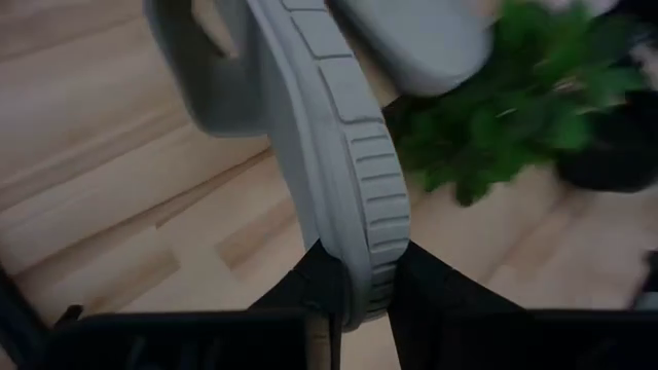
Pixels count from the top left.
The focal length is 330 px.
Q1. What's the distance to pixel (515,209) from the camera position? A rough figure will do.
A1. 18 in

Q2. What is the Euclidean distance between pixel (522,287) and pixel (403,343)? A rough figure will do.
A2. 17 in

Q3. depth from camera for pixel (555,23)
A rough figure will do.
A3. 10 in

